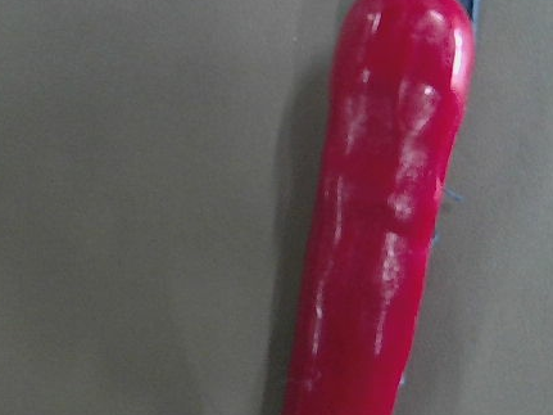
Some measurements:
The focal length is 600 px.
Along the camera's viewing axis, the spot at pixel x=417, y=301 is 14.8 cm out.
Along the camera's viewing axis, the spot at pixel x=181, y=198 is 16.7 cm out.
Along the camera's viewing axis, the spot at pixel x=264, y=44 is 16.7 cm out.
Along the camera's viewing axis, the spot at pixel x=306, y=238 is 16.7 cm out.
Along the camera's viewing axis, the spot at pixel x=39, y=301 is 16.7 cm out.
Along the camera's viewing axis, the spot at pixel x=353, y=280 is 14.4 cm out.
